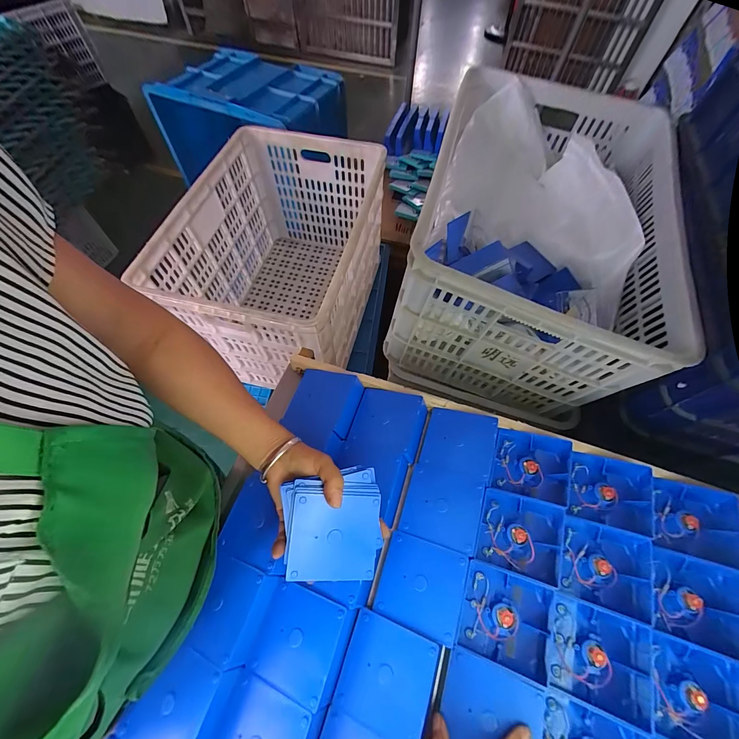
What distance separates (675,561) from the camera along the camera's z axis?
40.9 cm

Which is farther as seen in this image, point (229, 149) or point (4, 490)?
point (229, 149)

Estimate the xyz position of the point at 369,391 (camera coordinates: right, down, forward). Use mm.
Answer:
(0, 33, 514)

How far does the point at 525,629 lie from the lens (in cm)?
38.8

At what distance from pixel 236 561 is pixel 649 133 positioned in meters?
1.03

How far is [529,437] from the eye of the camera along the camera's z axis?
1.575 feet

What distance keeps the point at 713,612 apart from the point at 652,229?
56.6cm

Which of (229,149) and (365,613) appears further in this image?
(229,149)

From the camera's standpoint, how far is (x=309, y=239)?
117.9 cm

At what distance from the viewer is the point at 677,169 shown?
59.6cm

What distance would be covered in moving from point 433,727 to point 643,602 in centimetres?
28.2

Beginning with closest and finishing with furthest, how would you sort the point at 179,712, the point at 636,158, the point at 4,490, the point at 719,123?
the point at 4,490, the point at 179,712, the point at 719,123, the point at 636,158

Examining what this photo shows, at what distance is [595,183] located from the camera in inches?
24.38

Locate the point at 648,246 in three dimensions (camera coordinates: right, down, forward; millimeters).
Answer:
(482, -213, 576)

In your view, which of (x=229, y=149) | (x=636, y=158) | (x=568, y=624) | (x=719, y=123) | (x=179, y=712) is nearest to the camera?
(x=179, y=712)

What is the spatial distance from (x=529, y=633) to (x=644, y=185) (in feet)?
2.62

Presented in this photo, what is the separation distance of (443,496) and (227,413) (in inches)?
11.21

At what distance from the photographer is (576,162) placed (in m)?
0.68

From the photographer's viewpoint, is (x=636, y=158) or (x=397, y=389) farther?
(x=636, y=158)

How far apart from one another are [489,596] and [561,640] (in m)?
0.09

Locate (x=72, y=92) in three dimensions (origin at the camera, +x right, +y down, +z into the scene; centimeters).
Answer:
(-109.0, -101.7, 122.3)

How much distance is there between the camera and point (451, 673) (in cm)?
36.1

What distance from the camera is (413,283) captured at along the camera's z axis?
0.51m
